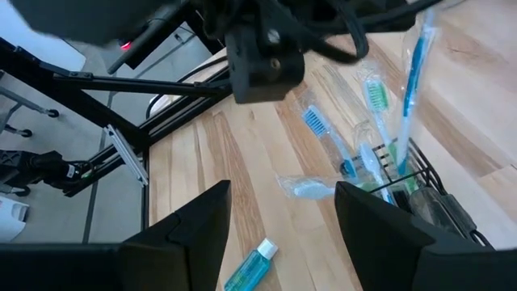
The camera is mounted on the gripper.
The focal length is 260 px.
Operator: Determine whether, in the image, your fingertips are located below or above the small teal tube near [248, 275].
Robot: The fingertips appear above the small teal tube near [248, 275] in the image.
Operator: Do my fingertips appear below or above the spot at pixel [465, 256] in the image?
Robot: In the image, the fingertips are above the spot at pixel [465, 256].
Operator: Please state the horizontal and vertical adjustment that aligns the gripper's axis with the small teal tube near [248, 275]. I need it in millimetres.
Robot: Go 25 mm to the left and 228 mm down.
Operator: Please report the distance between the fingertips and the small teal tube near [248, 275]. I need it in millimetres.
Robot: I'd put it at 286 mm.
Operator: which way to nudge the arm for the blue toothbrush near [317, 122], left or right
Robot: Right for the blue toothbrush near [317, 122].
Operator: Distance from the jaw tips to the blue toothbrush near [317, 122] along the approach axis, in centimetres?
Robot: 14.0 cm ahead.
